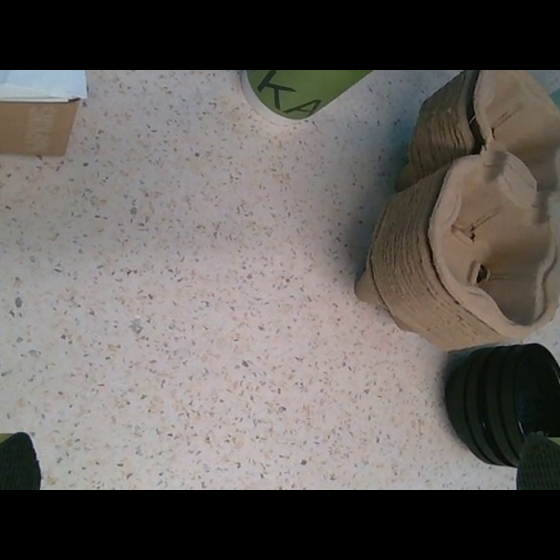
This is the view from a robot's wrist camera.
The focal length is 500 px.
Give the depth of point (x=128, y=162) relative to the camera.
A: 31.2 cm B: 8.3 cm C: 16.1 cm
A
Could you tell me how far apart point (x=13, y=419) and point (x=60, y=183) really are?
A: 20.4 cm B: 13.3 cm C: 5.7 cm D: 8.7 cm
B
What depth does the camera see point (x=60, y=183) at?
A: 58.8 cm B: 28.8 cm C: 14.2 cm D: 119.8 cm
B
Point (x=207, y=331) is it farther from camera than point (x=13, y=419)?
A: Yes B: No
A
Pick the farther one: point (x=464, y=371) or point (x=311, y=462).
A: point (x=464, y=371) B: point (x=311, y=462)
A
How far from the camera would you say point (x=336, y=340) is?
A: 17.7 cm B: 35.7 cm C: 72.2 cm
B
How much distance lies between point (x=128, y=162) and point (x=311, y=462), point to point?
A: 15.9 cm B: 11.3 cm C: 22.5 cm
C
